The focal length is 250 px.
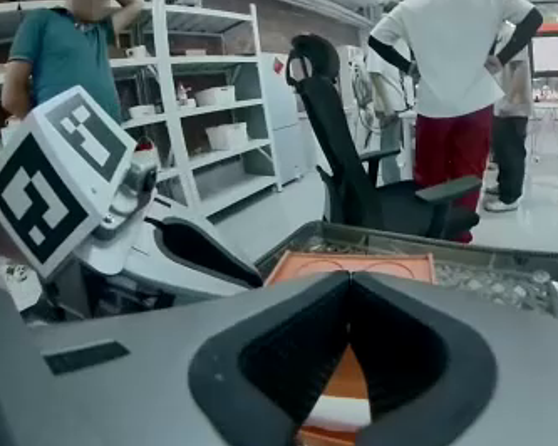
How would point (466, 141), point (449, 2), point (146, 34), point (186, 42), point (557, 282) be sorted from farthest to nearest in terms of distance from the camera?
point (186, 42) → point (146, 34) → point (466, 141) → point (449, 2) → point (557, 282)

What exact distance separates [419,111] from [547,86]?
4829 millimetres

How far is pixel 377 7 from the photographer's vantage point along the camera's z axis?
366.7cm

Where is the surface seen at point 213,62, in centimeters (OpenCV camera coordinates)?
(-67.2, -140.3, 204.0)

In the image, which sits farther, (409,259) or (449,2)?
(449,2)

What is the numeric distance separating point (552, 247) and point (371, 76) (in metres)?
1.785

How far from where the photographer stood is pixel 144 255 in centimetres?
16.2

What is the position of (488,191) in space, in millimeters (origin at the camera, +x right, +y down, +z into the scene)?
(1779, -169, 1702)

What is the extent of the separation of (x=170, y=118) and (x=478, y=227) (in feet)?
7.993

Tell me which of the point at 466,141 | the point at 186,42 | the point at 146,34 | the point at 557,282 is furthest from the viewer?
the point at 186,42

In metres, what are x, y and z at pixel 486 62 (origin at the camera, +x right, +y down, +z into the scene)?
(0.895, -0.666, 0.703)

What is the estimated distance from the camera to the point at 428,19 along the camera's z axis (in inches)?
29.00

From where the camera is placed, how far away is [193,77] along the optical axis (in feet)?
8.091

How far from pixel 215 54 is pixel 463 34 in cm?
270.4

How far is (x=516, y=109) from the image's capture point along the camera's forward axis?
108.6 centimetres

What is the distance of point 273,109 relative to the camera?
265.6cm

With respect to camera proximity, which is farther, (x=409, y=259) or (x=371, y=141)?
(x=371, y=141)

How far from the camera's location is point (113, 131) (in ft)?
0.547

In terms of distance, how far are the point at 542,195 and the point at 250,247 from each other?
98.08 inches

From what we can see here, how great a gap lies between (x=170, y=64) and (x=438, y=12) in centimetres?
189.4

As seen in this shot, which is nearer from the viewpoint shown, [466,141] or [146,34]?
[466,141]

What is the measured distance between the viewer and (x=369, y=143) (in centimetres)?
213.5

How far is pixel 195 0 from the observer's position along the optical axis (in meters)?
1.628
